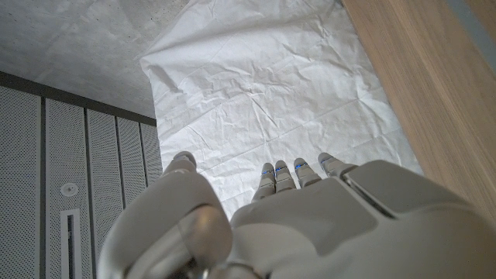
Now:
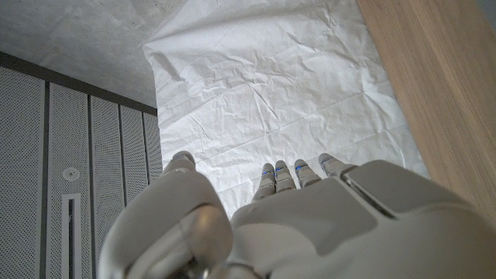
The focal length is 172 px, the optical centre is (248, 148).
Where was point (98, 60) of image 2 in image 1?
[94, 74]
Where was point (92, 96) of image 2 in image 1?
[88, 109]
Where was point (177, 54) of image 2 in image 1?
[175, 66]
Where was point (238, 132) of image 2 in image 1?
[238, 142]
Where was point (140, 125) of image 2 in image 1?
[138, 135]
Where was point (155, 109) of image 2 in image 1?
[153, 120]
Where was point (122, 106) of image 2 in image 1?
[118, 118]
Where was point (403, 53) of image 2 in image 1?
[394, 62]
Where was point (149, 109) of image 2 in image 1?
[146, 119]
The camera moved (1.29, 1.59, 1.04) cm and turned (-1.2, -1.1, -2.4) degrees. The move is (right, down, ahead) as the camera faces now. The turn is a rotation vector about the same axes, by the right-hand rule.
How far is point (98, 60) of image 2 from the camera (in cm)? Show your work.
Same point in image 1: (94, 74)
Lens distortion: small, but non-square pixels can throw off triangulation
Depth by eye ≈ 108.3 cm
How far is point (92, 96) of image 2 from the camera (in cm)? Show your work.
Same point in image 1: (88, 109)
Lens distortion: small
Corrected for the turn = (88, 109) rotated by (1.2, 1.1, 2.4) degrees = (95, 99)
Disparity in x = 95 − 92 = 3 px, too small to triangulate
Depth by eye ≈ 124.0 cm
